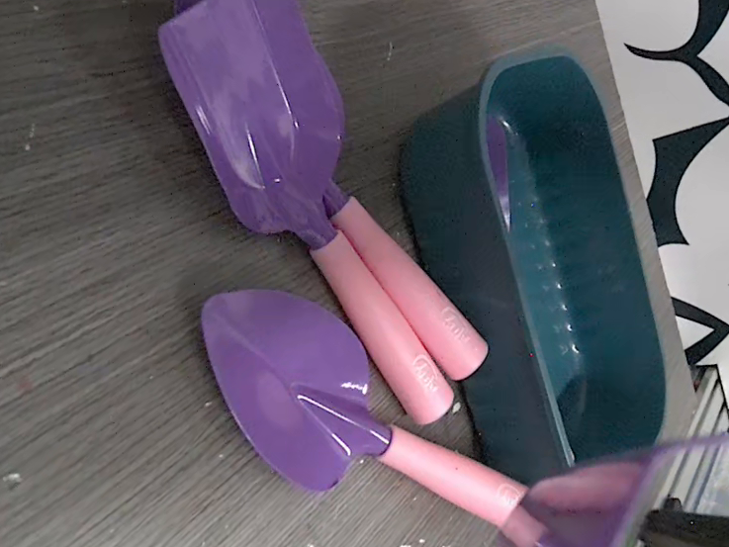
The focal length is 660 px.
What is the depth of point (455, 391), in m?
0.383
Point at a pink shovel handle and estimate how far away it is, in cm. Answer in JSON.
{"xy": [443, 330], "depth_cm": 32.9}
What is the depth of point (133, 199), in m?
0.241
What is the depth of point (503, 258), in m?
0.330
